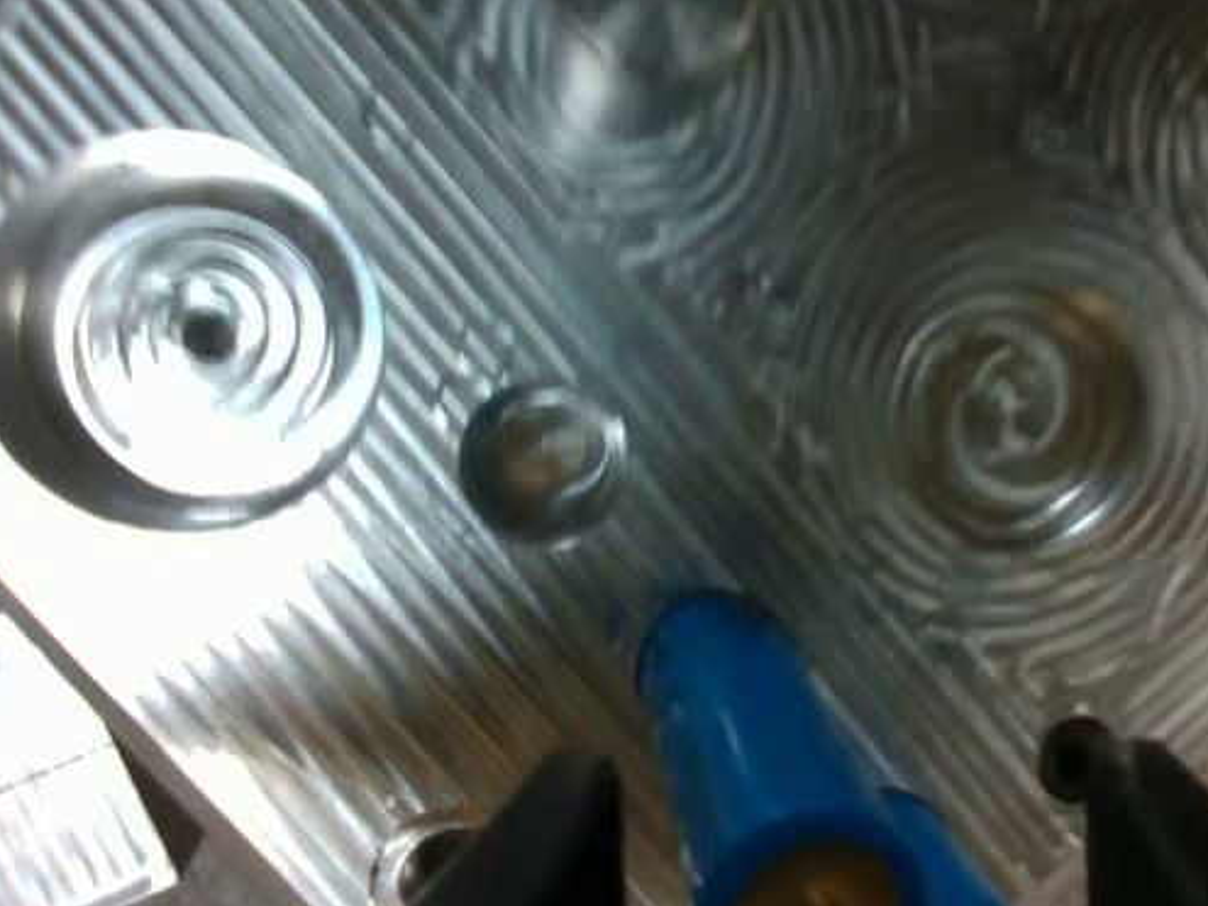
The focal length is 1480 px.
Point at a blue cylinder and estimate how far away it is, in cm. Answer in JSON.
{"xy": [801, 873], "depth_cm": 12.0}
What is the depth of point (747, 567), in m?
0.17
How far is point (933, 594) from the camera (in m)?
0.17
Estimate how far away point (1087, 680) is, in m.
0.18
